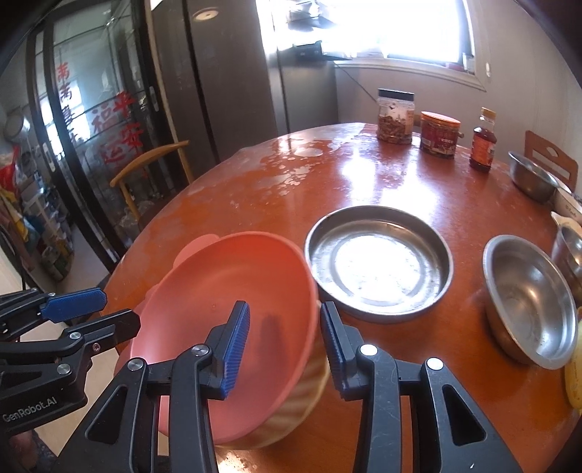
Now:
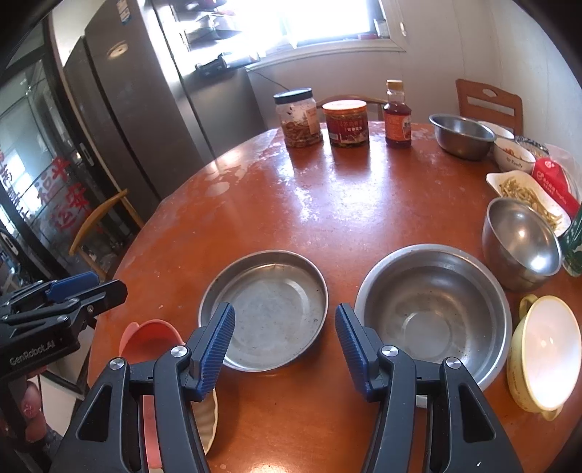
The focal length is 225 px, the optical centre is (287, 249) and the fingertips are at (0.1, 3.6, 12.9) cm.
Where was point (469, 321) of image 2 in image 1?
[544, 315]
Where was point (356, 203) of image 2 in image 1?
[438, 205]
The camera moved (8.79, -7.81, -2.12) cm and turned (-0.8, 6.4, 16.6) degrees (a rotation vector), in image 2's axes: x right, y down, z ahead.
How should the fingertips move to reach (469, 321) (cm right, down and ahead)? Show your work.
Match in image 1: (544, 315)
Lens distortion: too large to triangulate
Depth by eye ≈ 15.2 cm
Right of the camera ≈ 17.3 cm
Down from the camera ≈ 6.8 cm
Offset = (right, down, depth) - fingertips = (17.3, 6.8, 15.2) - (0.1, 3.6, 12.9) = (17.2, 3.2, 2.3) cm
Is that point where the fingertips would close? no
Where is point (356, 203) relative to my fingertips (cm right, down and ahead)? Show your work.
Match in image 1: (438, 205)
Lens distortion: too large to triangulate
Depth by eye ≈ 31.6 cm
Right of the camera ≈ 10.3 cm
Down from the camera ≈ -6.7 cm
Offset = (right, down, depth) - fingertips = (10.3, -6.7, 31.6) - (0.1, 3.6, 12.9) = (10.2, -10.3, 18.7) cm
Is that point where the fingertips would close? no
